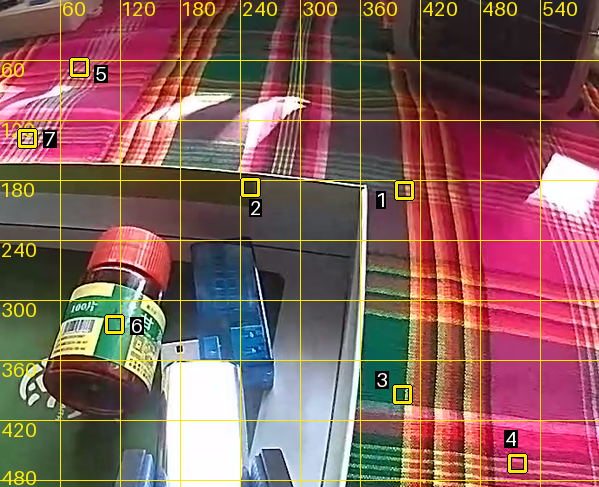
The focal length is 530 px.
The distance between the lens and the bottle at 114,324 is 5.6 inches.
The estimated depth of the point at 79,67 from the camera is 12.6 inches.
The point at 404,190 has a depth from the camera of 9.5 inches.
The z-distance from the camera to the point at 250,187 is 7.3 inches.
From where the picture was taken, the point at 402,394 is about 6.6 inches away.
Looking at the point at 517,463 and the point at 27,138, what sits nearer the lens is the point at 517,463.
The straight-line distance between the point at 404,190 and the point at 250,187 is 3.4 inches.
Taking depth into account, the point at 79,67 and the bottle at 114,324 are 9.7 inches apart.
